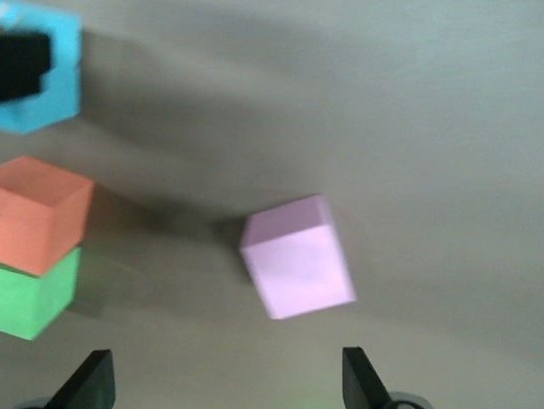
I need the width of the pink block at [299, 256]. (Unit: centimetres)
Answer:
It measures about 6.4 cm.
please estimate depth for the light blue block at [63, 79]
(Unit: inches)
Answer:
About 10.4 in from the camera.
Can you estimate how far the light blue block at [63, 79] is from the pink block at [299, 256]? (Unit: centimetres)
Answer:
Best guess: 20.1 cm.
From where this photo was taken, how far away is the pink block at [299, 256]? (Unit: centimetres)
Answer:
Roughly 25.9 cm from the viewpoint.
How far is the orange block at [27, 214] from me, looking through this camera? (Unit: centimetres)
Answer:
About 26.0 cm from the camera.
